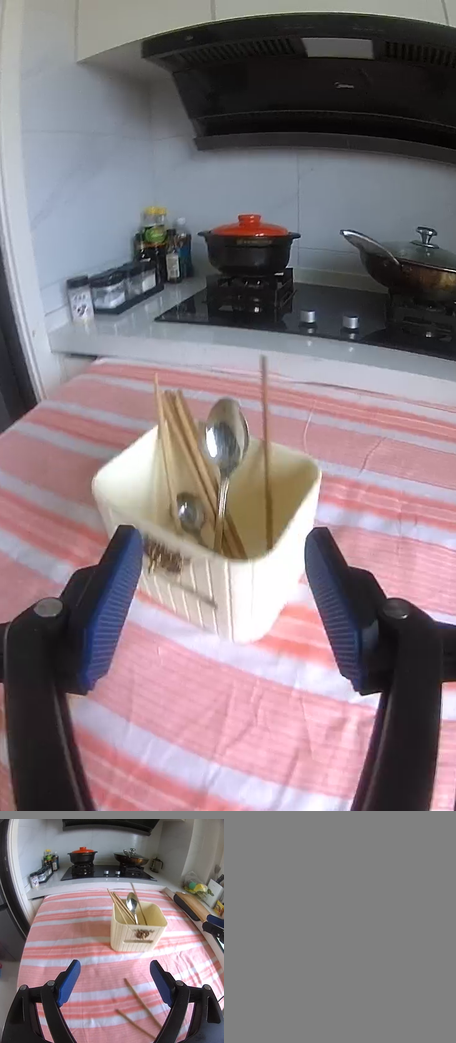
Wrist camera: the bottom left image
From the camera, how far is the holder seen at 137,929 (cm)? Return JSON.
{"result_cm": 27.6}
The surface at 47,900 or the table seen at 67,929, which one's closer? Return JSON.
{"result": "table seen at 67,929"}
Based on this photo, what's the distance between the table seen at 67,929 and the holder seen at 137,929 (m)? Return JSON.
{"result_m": 0.272}
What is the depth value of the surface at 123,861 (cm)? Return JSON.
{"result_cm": 73.6}
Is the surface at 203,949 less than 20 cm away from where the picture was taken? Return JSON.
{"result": false}
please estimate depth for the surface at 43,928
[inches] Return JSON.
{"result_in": 15.3}
